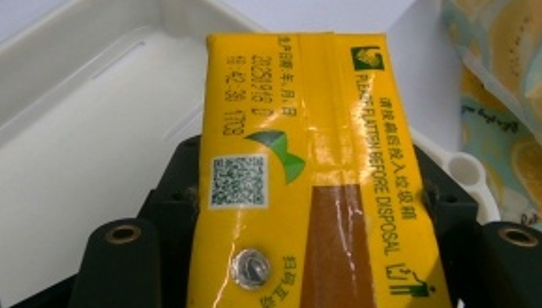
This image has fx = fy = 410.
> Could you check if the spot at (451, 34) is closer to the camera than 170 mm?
Nope.
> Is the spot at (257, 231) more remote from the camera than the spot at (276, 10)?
Nope.
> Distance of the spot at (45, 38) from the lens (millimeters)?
185 mm.
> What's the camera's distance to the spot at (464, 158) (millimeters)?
158 mm.
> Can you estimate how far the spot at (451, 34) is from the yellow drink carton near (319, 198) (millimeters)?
201 mm.
